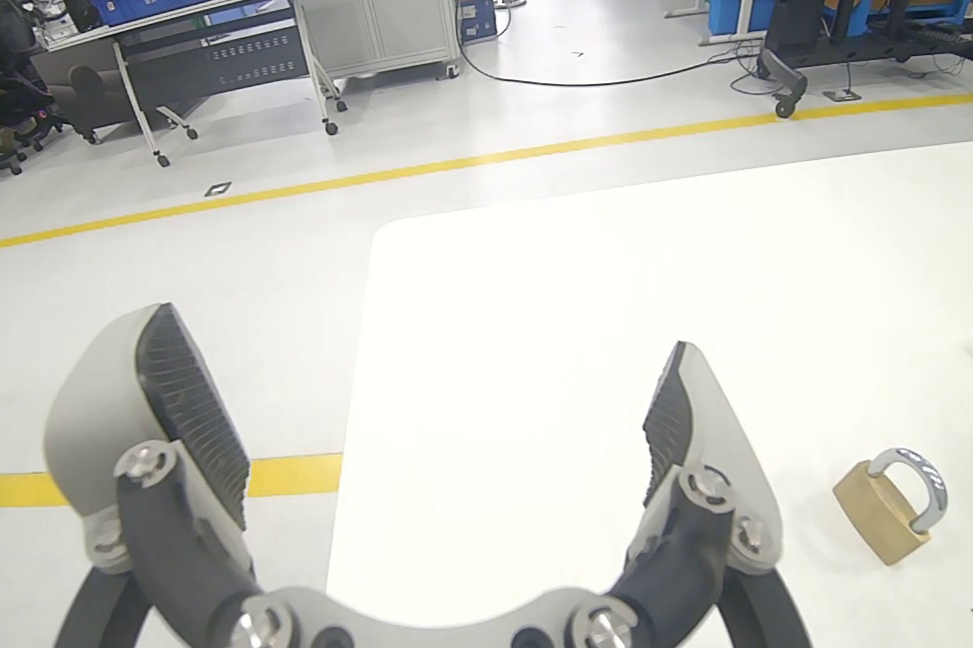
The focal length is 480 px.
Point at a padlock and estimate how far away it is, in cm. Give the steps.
Pixel: (891, 507)
Edges: (868, 461), (927, 540)
Size in the image = sqrt((927 - 868)**2 + (540 - 461)**2) = 99 px
Physical size ~ 4.3 cm
Distance from the camera = focal length * physical size / size in the image = 480 * 4.3 / 99 = 20.8 cm
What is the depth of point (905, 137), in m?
1.714
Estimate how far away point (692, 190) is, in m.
0.479
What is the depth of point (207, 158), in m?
2.774
